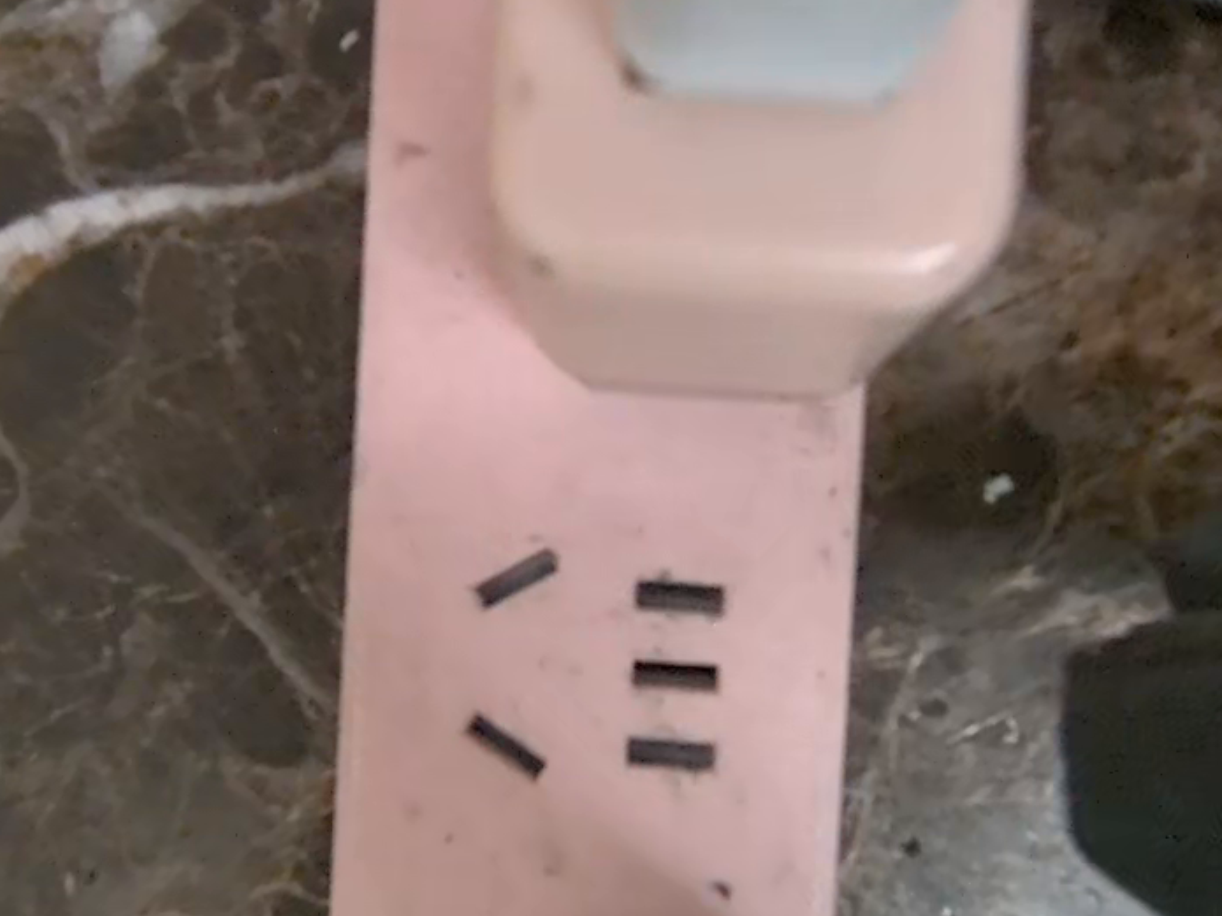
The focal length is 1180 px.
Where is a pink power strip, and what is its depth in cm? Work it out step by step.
Location: (603, 551)
Edges: (353, 497), (855, 523)
Size in the image = √((855 − 353)² + (523 − 497)²) = 503 px
True size ≈ 4.3 cm
Distance from the camera = focal length × true size / size in the image = 1180 × 4.3 / 503 = 10.1 cm
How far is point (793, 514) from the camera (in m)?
0.10
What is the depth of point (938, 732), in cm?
12.8
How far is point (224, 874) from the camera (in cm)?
13.3
